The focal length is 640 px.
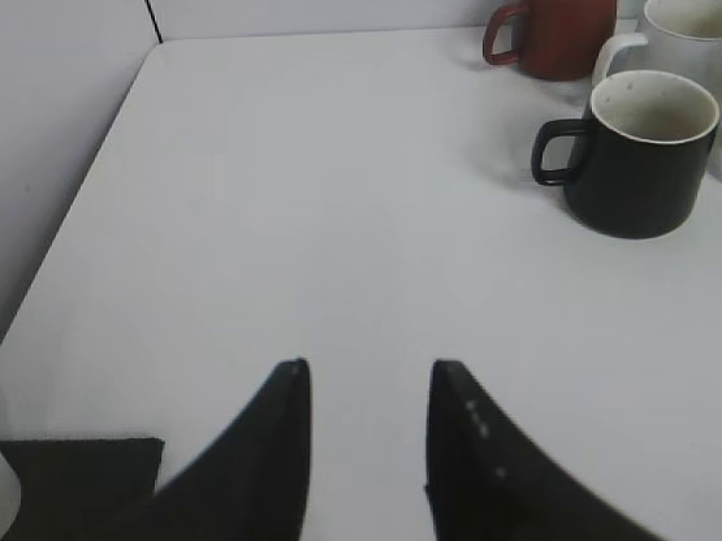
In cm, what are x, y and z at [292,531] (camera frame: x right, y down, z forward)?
(-1.1, 4.0, 10.2)

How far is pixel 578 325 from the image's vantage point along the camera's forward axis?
412mm

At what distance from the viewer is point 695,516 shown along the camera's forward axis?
0.333 m

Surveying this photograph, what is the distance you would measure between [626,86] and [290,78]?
312mm

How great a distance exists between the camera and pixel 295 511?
0.104 meters

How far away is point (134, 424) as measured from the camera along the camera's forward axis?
1.274ft

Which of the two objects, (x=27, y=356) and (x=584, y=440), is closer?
(x=584, y=440)

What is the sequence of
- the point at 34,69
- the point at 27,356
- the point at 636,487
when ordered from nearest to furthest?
1. the point at 636,487
2. the point at 27,356
3. the point at 34,69

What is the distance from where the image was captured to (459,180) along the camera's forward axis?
50.8 cm

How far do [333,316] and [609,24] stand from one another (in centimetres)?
36.6

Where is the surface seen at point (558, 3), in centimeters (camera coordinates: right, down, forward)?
(16.7, -22.6, 53.4)

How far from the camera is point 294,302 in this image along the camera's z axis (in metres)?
0.439

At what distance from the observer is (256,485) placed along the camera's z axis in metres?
0.077

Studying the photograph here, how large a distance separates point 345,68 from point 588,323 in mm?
355

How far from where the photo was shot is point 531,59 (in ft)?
1.903

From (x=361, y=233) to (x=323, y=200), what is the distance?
48 mm

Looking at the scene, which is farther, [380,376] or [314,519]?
[380,376]

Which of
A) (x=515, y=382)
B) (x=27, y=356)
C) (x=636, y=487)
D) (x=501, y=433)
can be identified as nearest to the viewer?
(x=501, y=433)

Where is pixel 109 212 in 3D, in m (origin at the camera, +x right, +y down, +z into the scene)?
(-0.202, -0.047, 0.512)

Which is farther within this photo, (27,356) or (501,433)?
(27,356)

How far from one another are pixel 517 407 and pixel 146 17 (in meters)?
0.539

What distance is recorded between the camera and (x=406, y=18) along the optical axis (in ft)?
2.166
